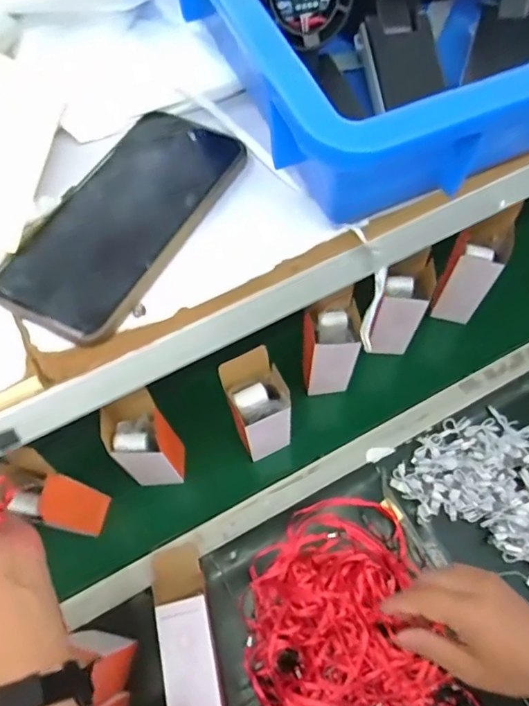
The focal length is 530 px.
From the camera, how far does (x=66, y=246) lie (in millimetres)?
305

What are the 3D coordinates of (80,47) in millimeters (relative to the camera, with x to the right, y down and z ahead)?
(-112, -186, 338)

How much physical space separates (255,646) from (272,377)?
35.7 centimetres

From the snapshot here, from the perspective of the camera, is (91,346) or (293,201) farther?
(293,201)

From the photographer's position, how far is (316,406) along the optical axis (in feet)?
2.976

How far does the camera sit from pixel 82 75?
0.339 meters

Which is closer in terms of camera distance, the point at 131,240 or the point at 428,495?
the point at 131,240

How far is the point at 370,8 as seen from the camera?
12.59 inches

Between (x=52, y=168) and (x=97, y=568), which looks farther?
(x=97, y=568)

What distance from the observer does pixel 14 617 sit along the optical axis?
39.9 centimetres

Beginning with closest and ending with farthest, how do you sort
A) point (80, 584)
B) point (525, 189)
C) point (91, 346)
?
point (91, 346)
point (525, 189)
point (80, 584)

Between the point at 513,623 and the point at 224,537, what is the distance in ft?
1.388

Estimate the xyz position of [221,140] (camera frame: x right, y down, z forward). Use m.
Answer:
(-0.026, -0.132, 0.338)

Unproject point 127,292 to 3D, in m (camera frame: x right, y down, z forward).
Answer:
(-0.072, -0.031, 0.287)

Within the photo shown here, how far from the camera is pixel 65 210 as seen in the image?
318 millimetres

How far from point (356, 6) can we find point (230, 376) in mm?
394

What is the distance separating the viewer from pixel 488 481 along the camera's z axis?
726 millimetres

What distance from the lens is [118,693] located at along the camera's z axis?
0.673 m

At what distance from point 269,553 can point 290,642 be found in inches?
4.54

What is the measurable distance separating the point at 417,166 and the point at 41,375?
0.229 metres

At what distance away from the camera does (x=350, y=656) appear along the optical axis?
2.103 feet

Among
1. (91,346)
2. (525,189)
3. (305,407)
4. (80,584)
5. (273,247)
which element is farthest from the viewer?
(305,407)

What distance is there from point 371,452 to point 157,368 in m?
0.519
